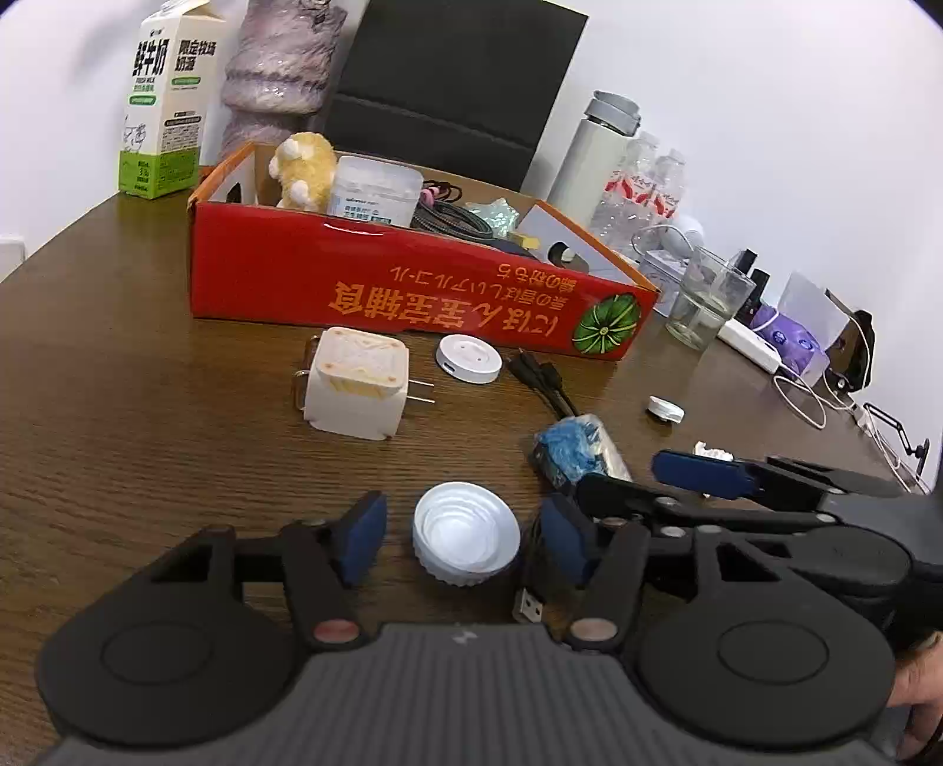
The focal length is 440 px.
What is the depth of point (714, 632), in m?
0.05
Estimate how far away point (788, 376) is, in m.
0.57
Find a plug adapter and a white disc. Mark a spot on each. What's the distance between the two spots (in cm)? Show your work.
Plug adapter: pixel (354, 383), depth ≈ 17.7 cm
White disc: pixel (469, 358), depth ≈ 26.2 cm
Offset across the image ≈ 5.1 cm
Depth offset = 26.2 - 17.7 = 8.5 cm
Distance = √(offset across the image² + depth offset²) = √(5.1² + 8.5²) = 9.9 cm
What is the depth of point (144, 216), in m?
0.30
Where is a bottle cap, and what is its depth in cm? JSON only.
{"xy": [467, 541], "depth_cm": 15.6}
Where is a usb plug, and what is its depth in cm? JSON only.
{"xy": [529, 607], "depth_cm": 14.3}
